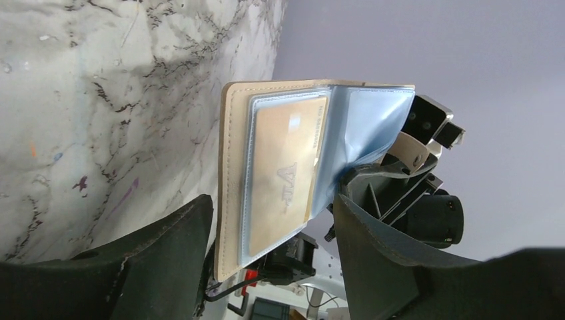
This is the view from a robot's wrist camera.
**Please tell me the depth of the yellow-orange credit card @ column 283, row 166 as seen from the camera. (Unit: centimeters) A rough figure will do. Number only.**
16

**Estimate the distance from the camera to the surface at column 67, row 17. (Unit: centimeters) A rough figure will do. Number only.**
8

